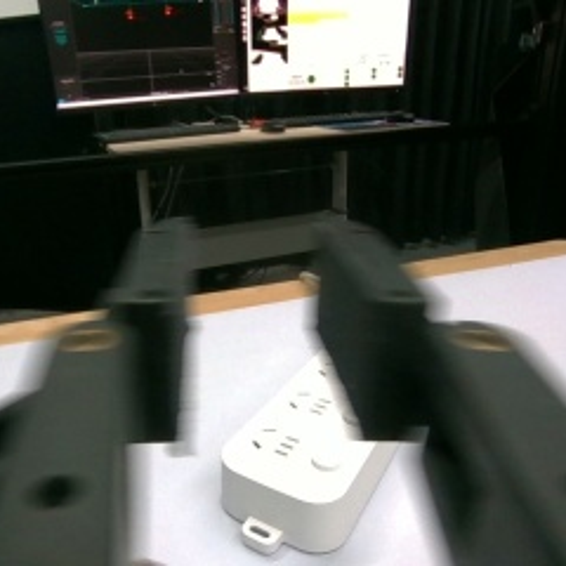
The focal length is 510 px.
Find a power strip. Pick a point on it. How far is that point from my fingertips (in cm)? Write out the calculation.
Where the fingertips would meet: pixel (262, 292), depth ≈ 11.2 cm
Power strip: pixel (307, 453), depth ≈ 26.7 cm
Ahead = object depth − fingertip depth = 26.7 − 11.2 = 15.5 cm
Right of the fingertips ≈ 3.7 cm
Down from the fingertips ≈ 8.7 cm
Straight-line distance = √(ahead² + right² + down²) = √(15.5² + 3.7² + 8.7²) = 18.2 cm
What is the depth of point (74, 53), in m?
1.594
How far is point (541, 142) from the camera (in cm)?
142.7
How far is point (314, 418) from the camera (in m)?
0.295
